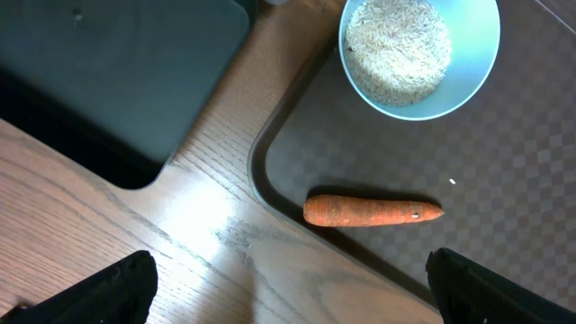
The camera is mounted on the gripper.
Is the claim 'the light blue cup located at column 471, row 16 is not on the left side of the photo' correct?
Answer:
yes
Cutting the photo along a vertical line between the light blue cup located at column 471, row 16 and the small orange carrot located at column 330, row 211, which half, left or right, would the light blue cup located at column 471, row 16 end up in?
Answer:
right
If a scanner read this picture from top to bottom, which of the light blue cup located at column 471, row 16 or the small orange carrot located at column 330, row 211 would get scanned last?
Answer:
the small orange carrot
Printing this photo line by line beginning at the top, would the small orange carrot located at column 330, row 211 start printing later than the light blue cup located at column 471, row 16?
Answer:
yes
